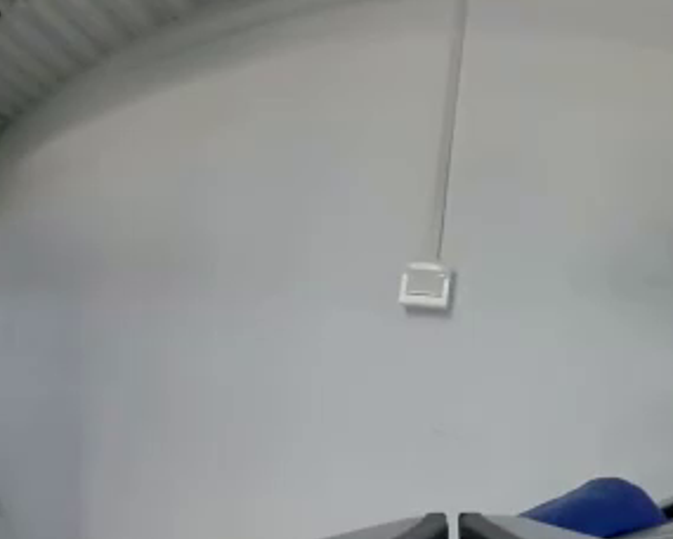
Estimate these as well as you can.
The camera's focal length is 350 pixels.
Does the point at (279,69) or the point at (237,223) sit farther from the camera?
Answer: the point at (279,69)
Check whether the point at (575,206) lies at a greater depth than the point at (591,315).
Answer: yes
How far off is the point at (591,504) from whoever took this picture? [inches]
Answer: around 5.7 inches
What's the z-distance of the point at (213,343) from the camera? [inches]
Answer: around 32.1 inches
Is the point at (652,483) less than 30 inches away from where the picture was taken?
Answer: yes
